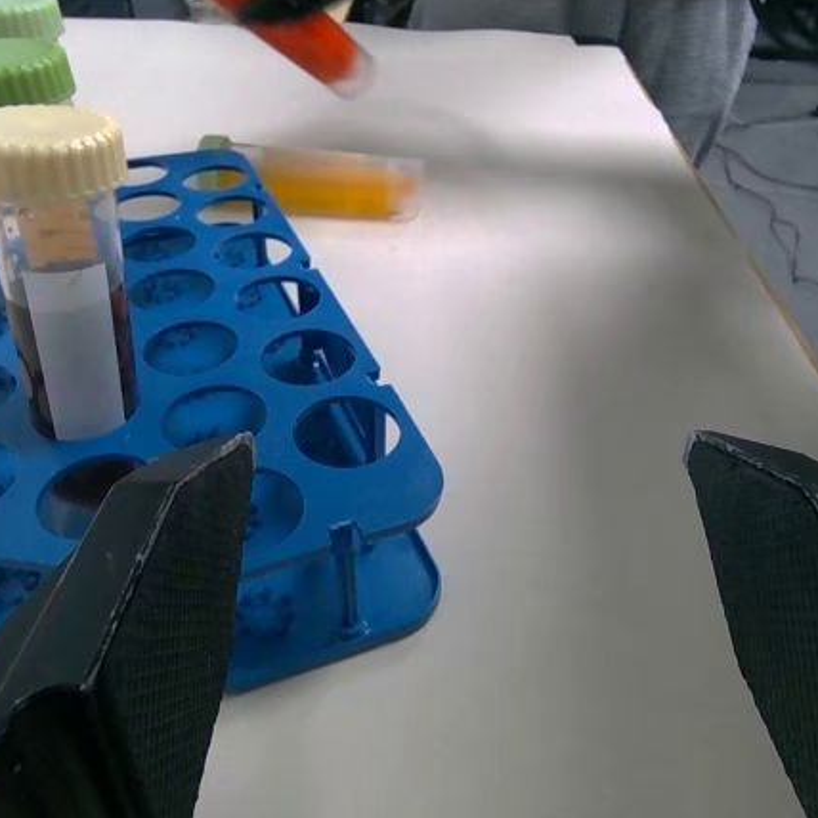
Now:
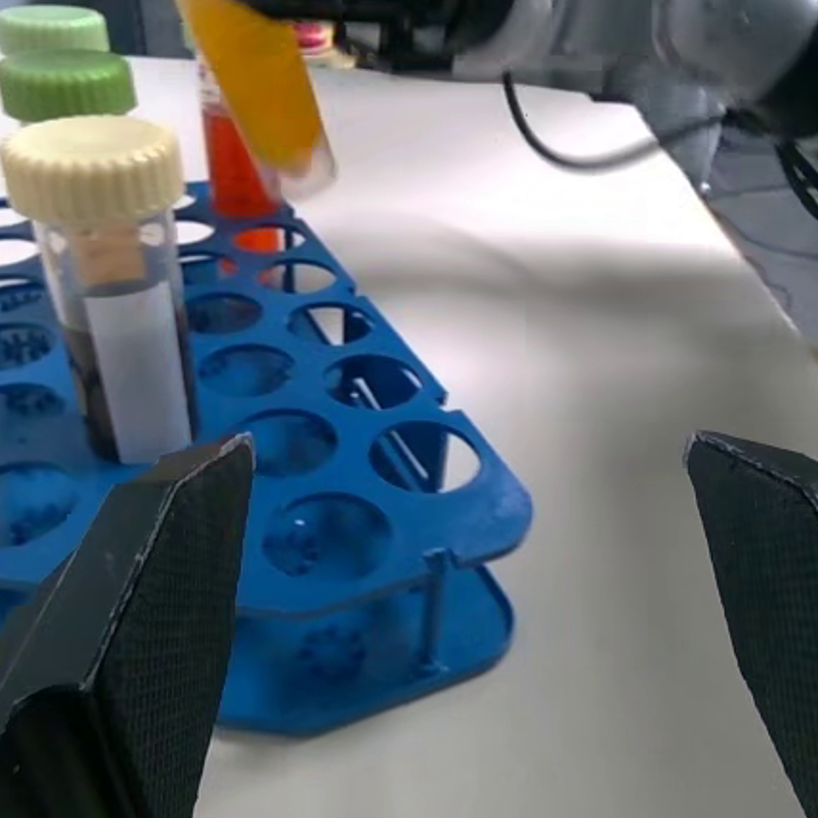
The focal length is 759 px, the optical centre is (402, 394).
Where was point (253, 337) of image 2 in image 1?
[202, 313]
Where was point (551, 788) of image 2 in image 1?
[463, 736]
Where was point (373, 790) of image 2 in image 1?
[299, 739]
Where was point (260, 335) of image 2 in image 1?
[209, 311]
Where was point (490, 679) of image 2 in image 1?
[415, 640]
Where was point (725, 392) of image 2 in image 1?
[675, 350]
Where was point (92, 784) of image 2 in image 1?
on the gripper
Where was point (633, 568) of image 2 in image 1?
[563, 528]
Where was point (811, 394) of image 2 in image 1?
[762, 350]
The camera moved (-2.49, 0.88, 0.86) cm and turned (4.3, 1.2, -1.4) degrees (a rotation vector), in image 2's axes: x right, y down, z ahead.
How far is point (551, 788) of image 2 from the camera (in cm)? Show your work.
Match in image 1: (463, 736)
Lens distortion: small
Corrected for the turn = (463, 736) rotated by (-4.3, -1.2, 1.4) degrees = (440, 808)
Parallax in x = 440 − 551 = -111 px
Pixels from centre = 440 − 402 = 38 px
Depth = (focal length × move right − pixels from centre × move ahead) / parallax = (759 × (-2.49) − 38 × 0.86) / (-111) = (-1889.91 − 32.68) / (-111) = -1922.59 / (-111) = 17.3 cm
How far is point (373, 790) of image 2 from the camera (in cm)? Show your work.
Match in image 1: (299, 739)
Lens distortion: small
Corrected for the turn = (299, 739) rotated by (-4.3, -1.2, 1.4) degrees = (269, 809)
Parallax in x = 269 − 373 = -104 px
Pixels from centre = 269 − 402 = -133 px
Depth = (focal length × move right − pixels from centre × move ahead) / parallax = (759 × (-2.49) − (-133) × 0.86) / (-104) = (-1889.91 − (-114.38)) / (-104) = -1775.53 / (-104) = 17.1 cm
